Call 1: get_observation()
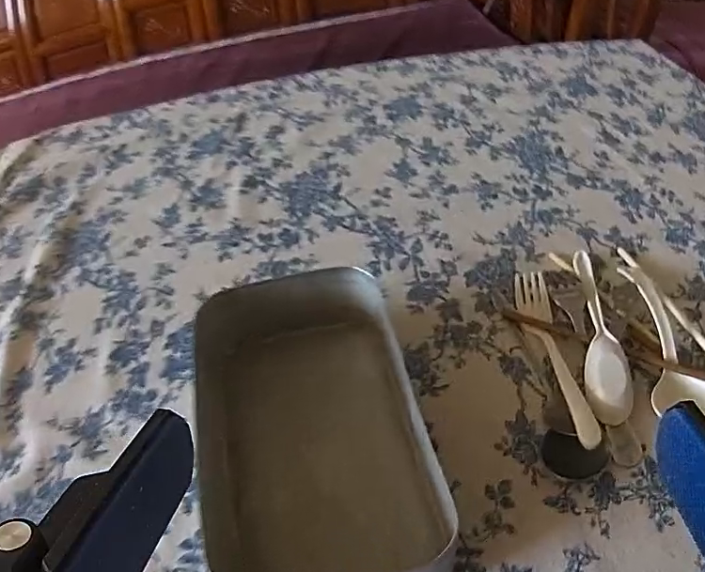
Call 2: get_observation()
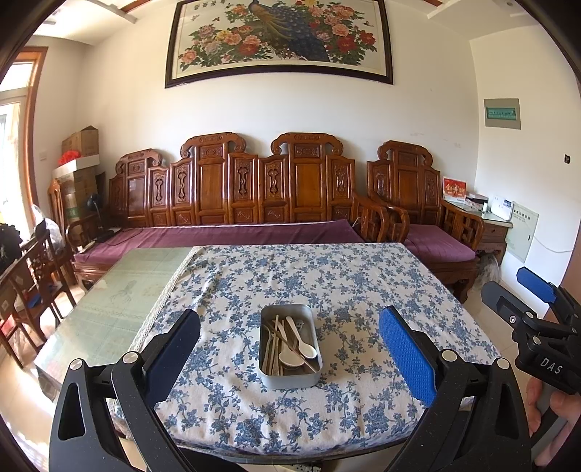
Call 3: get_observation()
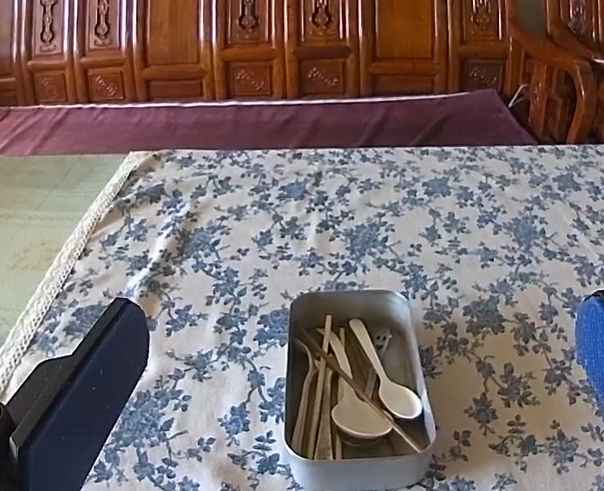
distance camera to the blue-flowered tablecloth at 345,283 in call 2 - 0.720 m.
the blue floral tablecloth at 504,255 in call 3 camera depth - 0.683 m.
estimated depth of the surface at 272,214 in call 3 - 0.801 m.
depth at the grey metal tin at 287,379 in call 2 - 0.363 m.
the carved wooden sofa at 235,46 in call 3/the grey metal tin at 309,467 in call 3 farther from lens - The carved wooden sofa.
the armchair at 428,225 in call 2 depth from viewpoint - 1.552 m.
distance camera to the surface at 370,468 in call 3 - 0.401 m.
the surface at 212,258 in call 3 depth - 0.716 m.
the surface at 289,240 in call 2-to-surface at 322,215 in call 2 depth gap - 0.301 m.
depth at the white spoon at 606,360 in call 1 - 0.337 m.
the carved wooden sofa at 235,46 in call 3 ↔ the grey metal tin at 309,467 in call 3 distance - 1.379 m.
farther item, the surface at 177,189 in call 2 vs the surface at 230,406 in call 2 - The surface at 177,189 in call 2.
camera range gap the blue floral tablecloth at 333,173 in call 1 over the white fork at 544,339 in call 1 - 0.188 m.
